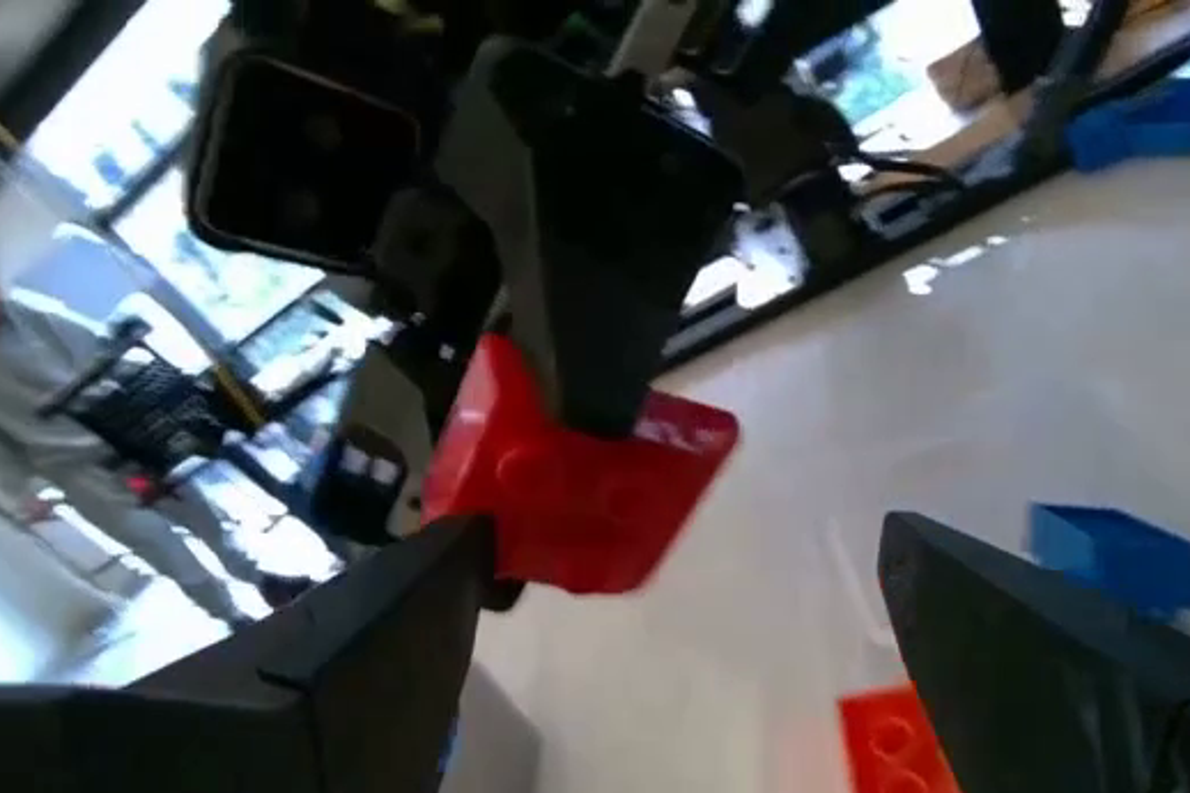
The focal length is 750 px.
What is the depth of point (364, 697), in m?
0.069
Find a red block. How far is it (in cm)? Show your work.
Location: (589, 497)
Opposite edges: (443, 437), (685, 518)
Apparent span = √((685 - 443)² + (518 - 437)²) = 255 px
Physical span ≈ 3.9 cm
Depth = focal length · physical span / apparent span = 750 · 3.9 / 255 = 11.5 cm
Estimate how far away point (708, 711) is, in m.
0.353
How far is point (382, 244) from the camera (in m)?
0.173
